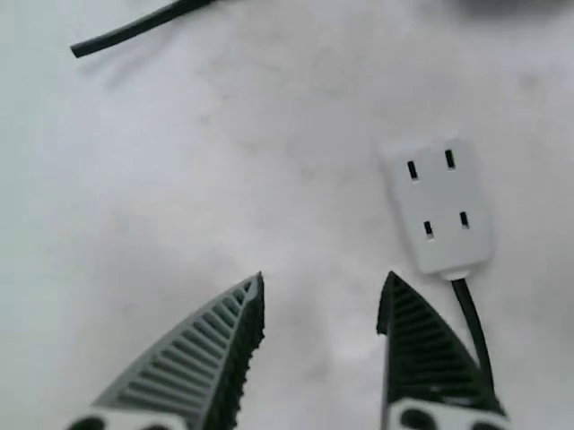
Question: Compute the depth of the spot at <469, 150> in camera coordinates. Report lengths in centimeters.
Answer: 13.9 cm.

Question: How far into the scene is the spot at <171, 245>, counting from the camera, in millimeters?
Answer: 164 mm.

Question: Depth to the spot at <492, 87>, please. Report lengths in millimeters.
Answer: 134 mm.

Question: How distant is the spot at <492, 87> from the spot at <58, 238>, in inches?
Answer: 6.8 in.

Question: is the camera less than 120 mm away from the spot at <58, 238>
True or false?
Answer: False.

